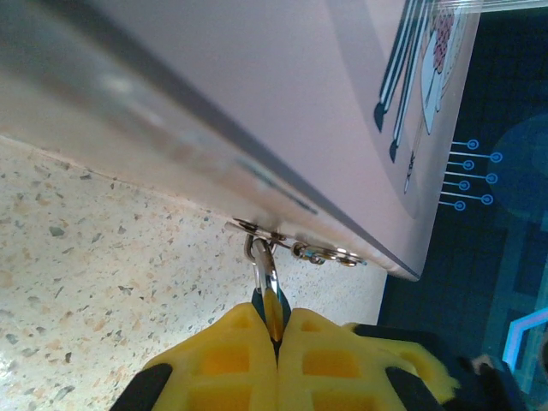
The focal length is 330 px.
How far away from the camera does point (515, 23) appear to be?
22.02 inches

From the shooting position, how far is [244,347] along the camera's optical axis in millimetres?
70

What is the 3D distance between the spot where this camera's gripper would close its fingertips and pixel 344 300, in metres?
0.31

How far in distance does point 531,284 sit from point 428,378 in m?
0.56

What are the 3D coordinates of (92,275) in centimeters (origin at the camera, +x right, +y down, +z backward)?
(-5.9, 2.3, -10.8)

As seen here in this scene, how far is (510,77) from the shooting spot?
0.56 m

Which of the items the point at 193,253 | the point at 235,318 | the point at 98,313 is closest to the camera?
the point at 235,318

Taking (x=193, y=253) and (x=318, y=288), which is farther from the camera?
(x=318, y=288)

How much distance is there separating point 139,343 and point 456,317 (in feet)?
2.00

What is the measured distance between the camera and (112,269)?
11.3 cm

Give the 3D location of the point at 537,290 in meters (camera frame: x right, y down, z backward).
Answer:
(0.425, 0.138, -0.532)

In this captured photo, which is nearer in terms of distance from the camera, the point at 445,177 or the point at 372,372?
the point at 372,372

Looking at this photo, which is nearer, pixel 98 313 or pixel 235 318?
pixel 235 318

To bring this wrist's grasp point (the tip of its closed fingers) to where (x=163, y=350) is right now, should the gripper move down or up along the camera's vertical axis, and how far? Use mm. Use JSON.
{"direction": "down", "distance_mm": 28}

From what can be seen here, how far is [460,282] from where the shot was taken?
23.06 inches

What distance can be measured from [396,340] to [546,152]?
580mm

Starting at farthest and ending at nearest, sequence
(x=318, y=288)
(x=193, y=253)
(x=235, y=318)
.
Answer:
(x=318, y=288)
(x=193, y=253)
(x=235, y=318)

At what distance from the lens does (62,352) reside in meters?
0.10

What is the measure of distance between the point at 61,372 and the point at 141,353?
0.104 feet

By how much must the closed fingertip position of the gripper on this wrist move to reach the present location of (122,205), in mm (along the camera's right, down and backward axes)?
(-52, -34, -19)

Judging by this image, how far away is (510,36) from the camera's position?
1.844 feet

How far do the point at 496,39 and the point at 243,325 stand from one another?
70.6 centimetres

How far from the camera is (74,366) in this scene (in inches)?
4.25

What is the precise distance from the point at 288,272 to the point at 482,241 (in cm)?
48.7

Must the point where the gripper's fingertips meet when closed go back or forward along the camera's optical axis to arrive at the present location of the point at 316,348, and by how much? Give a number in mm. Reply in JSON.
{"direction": "back", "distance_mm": 23}

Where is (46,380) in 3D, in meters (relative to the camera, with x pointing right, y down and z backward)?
(-0.070, 0.054, -0.101)

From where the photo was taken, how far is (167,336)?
14.3 centimetres
